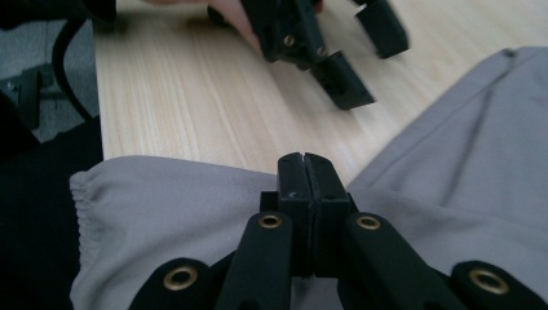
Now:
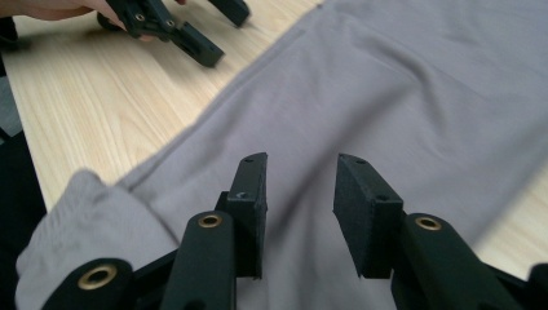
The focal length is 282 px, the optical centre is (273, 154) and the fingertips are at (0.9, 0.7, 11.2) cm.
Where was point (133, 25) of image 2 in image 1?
[275, 48]
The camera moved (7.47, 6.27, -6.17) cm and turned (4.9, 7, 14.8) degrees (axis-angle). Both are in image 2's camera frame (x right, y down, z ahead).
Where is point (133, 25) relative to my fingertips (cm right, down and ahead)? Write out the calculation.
Match in image 1: (275, 48)
Lens distortion: small
Without the rotation = (275, 48) rotated by (-4.9, -7, -14.8) degrees = (217, 81)
Parallax in x = 217 - 133 = 84 px
Pixels from centre = 217 - 273 = -56 px
Depth = (focal length · move right - pixels from centre · move ahead) / parallax = (282 · 7.47 - (-56) · (-6.17)) / 84 = (2106.54 - 345.52) / 84 = 1761.02 / 84 = 21.0 cm
Right of the camera ≈ -10.5 cm
Down from the camera ≈ -9.8 cm
From the fingertips = (right, down, depth) - fingertips = (-10.5, -9.8, 21.0) - (0.9, 0.7, 11.2) = (-11.4, -10.5, 9.8) cm
If I closed now, would that point be between the fingertips? no
